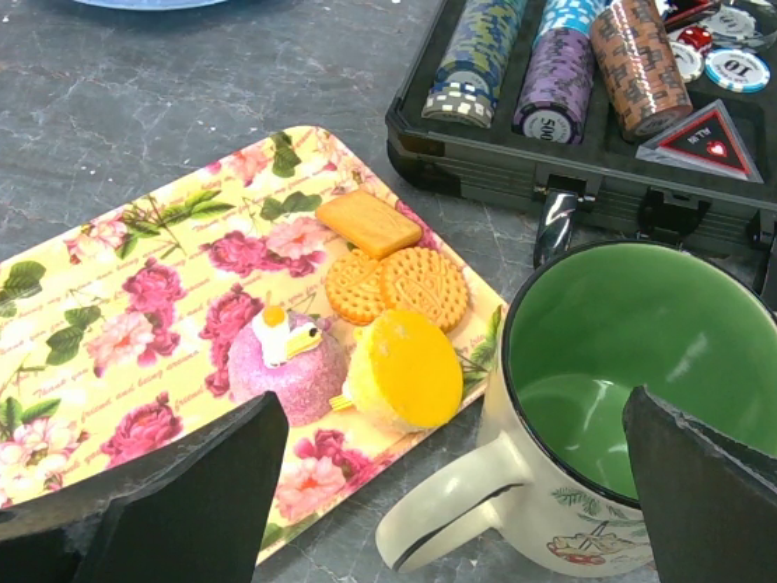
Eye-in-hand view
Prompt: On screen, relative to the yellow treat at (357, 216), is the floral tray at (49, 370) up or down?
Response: down

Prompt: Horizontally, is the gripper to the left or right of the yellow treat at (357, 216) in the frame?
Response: right

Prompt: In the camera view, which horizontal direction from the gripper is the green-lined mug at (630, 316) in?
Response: right

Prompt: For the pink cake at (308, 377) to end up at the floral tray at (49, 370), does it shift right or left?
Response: left

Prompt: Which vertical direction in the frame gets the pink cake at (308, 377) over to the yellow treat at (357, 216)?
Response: up

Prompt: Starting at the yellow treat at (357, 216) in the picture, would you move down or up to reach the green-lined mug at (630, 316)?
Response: down

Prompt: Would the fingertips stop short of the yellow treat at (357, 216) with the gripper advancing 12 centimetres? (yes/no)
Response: yes

